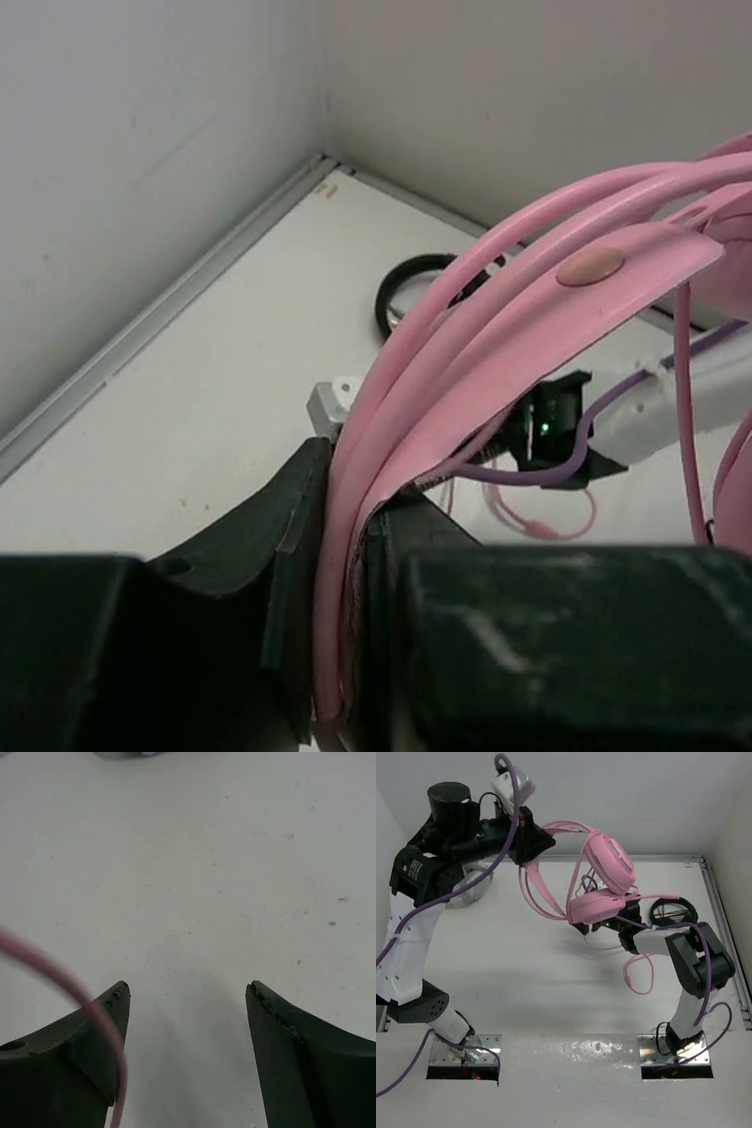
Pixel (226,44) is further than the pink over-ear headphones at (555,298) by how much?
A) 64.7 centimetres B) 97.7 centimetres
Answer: A
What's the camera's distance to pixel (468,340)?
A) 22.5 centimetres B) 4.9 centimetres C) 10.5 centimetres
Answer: C
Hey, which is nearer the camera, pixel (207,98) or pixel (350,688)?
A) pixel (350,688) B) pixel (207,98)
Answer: A
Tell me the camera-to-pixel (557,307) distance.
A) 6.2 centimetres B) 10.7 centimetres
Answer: B
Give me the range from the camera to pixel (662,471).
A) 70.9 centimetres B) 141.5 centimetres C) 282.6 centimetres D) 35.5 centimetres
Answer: A
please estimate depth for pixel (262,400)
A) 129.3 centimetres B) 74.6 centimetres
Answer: B
